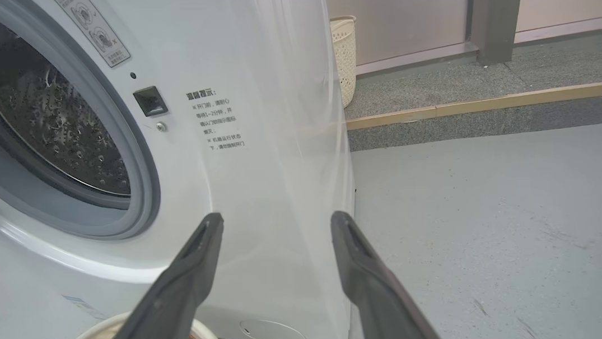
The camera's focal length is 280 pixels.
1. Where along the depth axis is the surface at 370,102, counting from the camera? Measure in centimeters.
About 94.9 cm.
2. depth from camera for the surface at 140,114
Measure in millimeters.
About 226 mm.
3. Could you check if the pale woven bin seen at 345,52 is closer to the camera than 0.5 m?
Nope.
